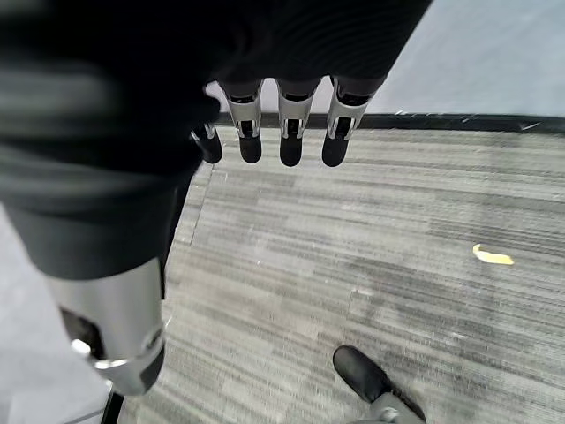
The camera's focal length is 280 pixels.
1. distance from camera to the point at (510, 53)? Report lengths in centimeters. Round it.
Approximately 42 cm
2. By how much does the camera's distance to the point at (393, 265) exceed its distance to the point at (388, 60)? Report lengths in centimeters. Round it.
Approximately 52 cm
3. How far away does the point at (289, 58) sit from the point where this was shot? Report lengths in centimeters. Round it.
Approximately 7 cm
